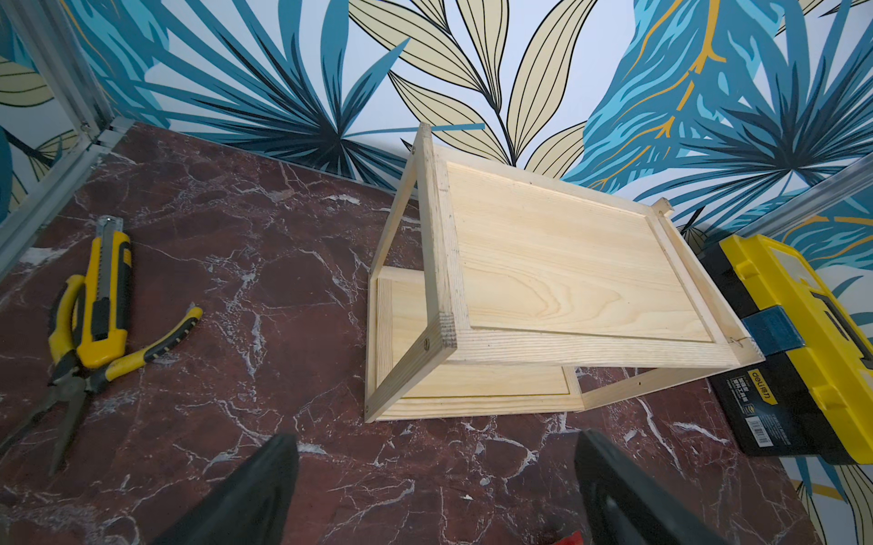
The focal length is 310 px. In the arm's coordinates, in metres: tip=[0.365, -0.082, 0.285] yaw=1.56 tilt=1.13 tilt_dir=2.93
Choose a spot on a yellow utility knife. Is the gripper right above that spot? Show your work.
Yellow utility knife: pixel (107, 279)
Spot straight below the gripper: (325, 485)
Offset right in the picture ≈ -0.241 m
Offset up in the picture ≈ 0.154 m
Picture right, in the arm's axes = (cos(yaw), sin(yaw)) = (cos(1.56), sin(1.56)) = (0.011, 1.000)
Picture up, in the arm's axes = (-sin(yaw), cos(yaw)) = (-1.000, 0.011)
Move = offset right × picture right + offset up × picture up = -0.241 × (0.011, 1.000) + 0.154 × (-1.000, 0.011) = (-0.157, -0.239) m
Goal = tip + move = (0.365, -0.082) + (-0.157, -0.239) = (0.208, -0.321) m
Length of the move = √((-0.157)² + (-0.239)²) = 0.286 m
Lined up (within 0.02 m)? 0.286 ≥ 0.02, so no
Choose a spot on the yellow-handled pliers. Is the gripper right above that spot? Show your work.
Yellow-handled pliers: pixel (74, 387)
Spot straight below the gripper: (325, 485)
Offset right in the picture ≈ -0.220 m
Offset up in the picture ≈ 0.062 m
Picture right, in the arm's axes = (cos(yaw), sin(yaw)) = (cos(1.56), sin(1.56)) = (0.011, 1.000)
Picture up, in the arm's axes = (-sin(yaw), cos(yaw)) = (-1.000, 0.011)
Move = offset right × picture right + offset up × picture up = -0.220 × (0.011, 1.000) + 0.062 × (-1.000, 0.011) = (-0.064, -0.219) m
Goal = tip + move = (0.365, -0.082) + (-0.064, -0.219) = (0.301, -0.301) m
Length of the move = √((-0.064)² + (-0.219)²) = 0.228 m
Lined up (within 0.02 m)? 0.228 ≥ 0.02, so no
